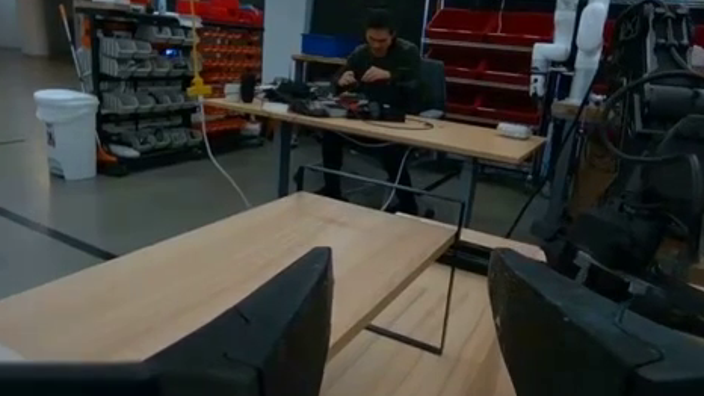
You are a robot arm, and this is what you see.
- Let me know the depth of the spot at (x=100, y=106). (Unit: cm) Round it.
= 377
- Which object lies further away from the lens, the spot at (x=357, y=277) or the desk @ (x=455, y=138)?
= desk @ (x=455, y=138)
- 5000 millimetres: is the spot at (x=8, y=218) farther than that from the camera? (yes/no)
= no
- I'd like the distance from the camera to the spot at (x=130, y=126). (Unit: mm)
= 3940
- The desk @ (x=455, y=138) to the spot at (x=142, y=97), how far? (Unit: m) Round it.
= 2.69
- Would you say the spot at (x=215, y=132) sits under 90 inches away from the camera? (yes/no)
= no
